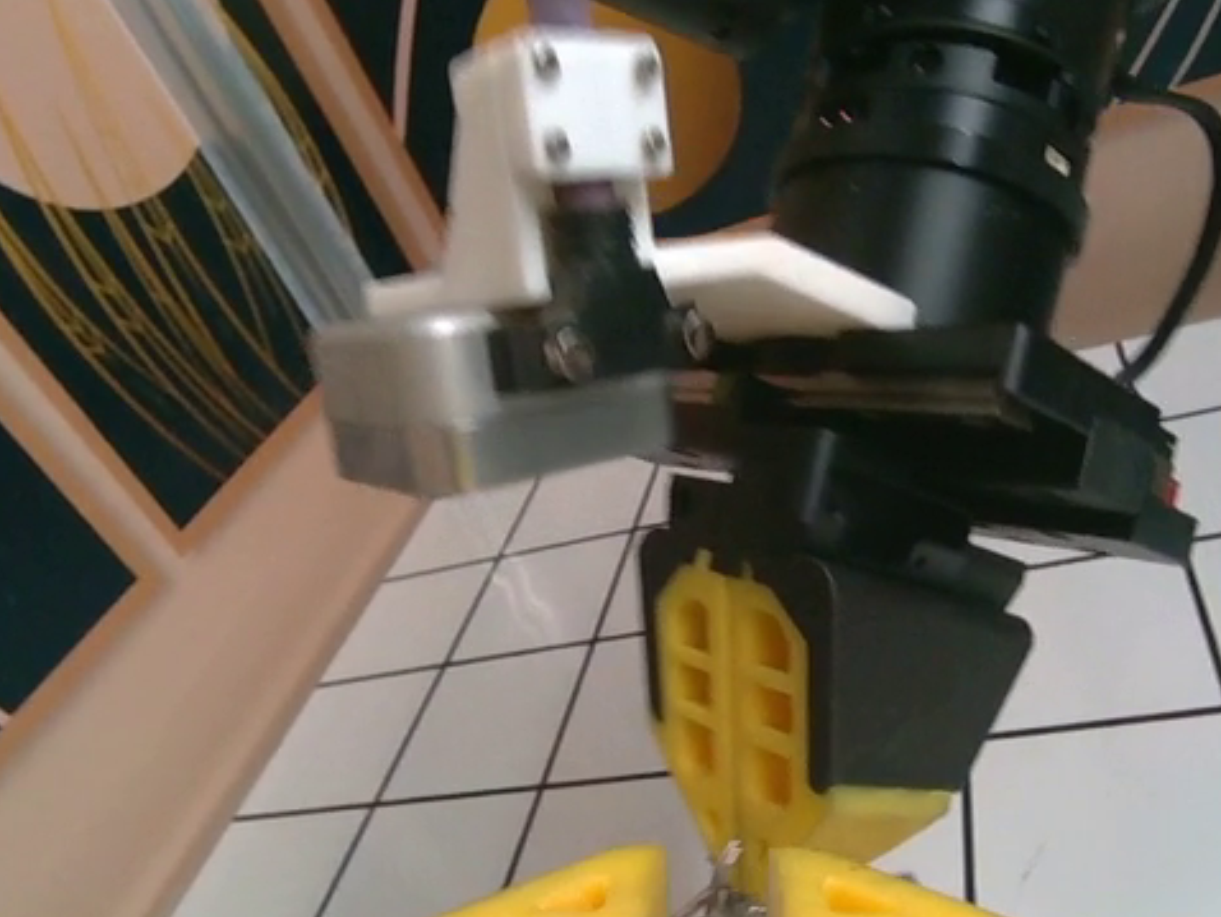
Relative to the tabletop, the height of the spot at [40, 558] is 0.16 metres.
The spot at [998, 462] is 0.23 metres above the tabletop.
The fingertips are 0.25 metres off the tabletop.
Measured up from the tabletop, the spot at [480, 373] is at 0.28 metres.
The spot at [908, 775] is 0.18 metres above the tabletop.
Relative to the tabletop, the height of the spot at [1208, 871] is 0.00 metres.
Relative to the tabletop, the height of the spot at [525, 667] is 0.00 metres.
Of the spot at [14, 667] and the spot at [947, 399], the spot at [947, 399] is higher.
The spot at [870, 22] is 0.29 metres above the tabletop.
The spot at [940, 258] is 0.25 metres above the tabletop.
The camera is 0.32 metres above the tabletop.
